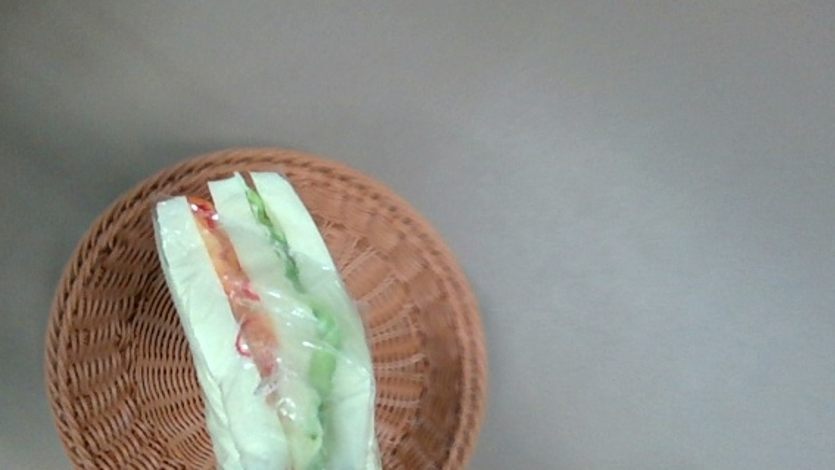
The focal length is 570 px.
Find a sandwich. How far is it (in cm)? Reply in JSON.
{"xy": [270, 318], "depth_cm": 14.2}
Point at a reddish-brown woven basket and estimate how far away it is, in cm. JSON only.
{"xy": [125, 400], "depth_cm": 42.3}
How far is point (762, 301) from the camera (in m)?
0.405
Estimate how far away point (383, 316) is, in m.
0.408
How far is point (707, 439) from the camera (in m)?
0.420
